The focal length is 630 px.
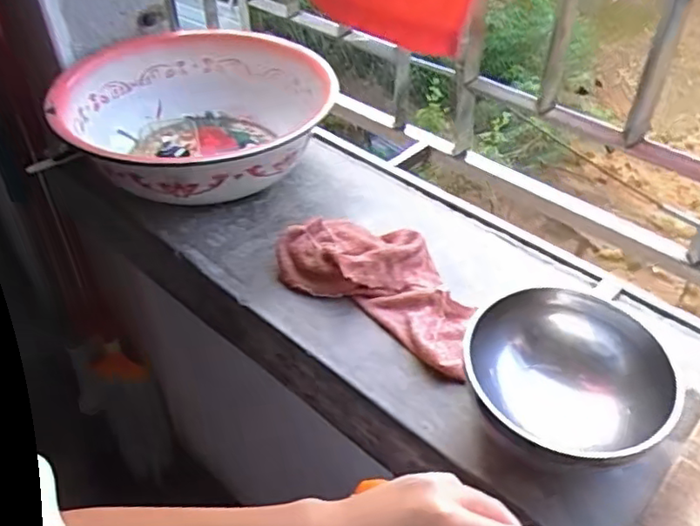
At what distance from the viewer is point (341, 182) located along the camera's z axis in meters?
0.82

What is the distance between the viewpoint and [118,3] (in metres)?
0.83

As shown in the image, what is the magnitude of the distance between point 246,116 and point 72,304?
0.51 m

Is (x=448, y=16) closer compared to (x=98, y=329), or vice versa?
(x=448, y=16)

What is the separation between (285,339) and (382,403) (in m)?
0.12

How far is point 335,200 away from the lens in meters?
0.78

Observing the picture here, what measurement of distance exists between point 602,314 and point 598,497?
0.469 ft

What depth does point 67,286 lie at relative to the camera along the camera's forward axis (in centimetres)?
110.2

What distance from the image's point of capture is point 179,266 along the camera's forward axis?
706mm

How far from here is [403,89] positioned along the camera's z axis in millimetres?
953

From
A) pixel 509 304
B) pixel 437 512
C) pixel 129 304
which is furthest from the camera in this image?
pixel 129 304

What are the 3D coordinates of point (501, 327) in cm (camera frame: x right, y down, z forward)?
(12.8, 5.5, 52.9)

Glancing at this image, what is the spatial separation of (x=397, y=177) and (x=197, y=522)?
1.774 ft

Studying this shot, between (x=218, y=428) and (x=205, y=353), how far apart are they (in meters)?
0.19

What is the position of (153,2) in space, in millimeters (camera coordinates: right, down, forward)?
(-273, -362, 872)

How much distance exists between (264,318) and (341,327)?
7.9 centimetres

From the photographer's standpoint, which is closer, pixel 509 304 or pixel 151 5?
pixel 509 304

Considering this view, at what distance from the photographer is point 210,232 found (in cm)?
72.5

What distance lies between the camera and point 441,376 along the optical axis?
573 mm

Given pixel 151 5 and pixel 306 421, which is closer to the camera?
pixel 151 5

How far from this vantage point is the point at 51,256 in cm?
105.4

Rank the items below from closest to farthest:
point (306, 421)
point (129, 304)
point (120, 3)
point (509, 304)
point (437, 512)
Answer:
point (437, 512), point (509, 304), point (120, 3), point (129, 304), point (306, 421)

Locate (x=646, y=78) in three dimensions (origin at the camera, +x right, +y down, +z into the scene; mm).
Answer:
(297, -184, 628)
